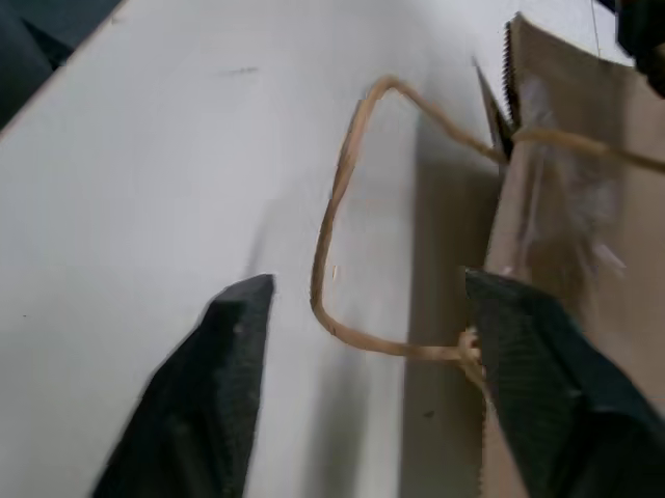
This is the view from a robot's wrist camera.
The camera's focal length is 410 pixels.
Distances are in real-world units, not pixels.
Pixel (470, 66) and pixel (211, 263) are 238 mm apart.
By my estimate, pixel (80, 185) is 116 mm from the camera.
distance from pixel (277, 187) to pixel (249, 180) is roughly 11 mm
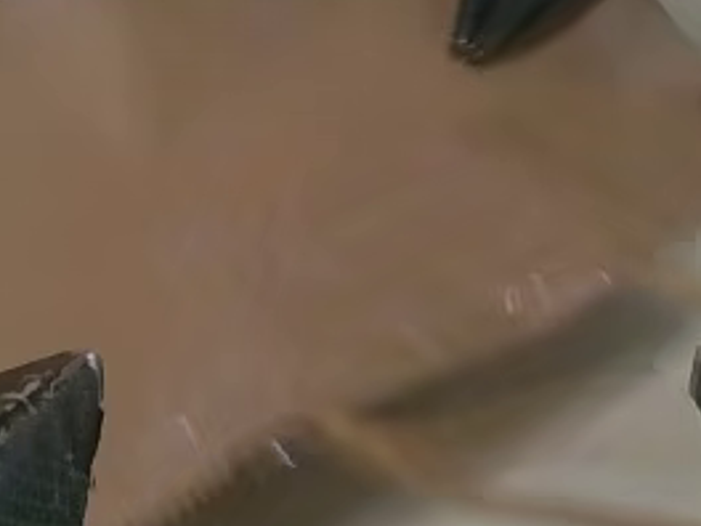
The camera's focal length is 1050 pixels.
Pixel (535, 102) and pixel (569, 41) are 22 mm apart.
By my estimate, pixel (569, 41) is 249 mm from the camera.
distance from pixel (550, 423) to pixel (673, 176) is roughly 60 mm
